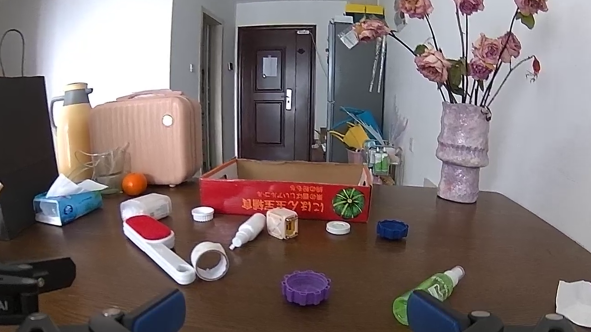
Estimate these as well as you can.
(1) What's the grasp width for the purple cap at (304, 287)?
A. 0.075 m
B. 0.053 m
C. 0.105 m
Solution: B.
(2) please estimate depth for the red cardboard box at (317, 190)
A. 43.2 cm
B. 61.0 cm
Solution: B.
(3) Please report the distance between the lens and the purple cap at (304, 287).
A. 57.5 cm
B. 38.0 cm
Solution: B.
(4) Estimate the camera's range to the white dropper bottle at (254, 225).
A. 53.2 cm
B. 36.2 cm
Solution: A.
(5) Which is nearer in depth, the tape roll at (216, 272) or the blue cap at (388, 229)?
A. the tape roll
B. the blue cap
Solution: A.
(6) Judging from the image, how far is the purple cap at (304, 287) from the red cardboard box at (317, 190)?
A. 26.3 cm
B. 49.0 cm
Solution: A.
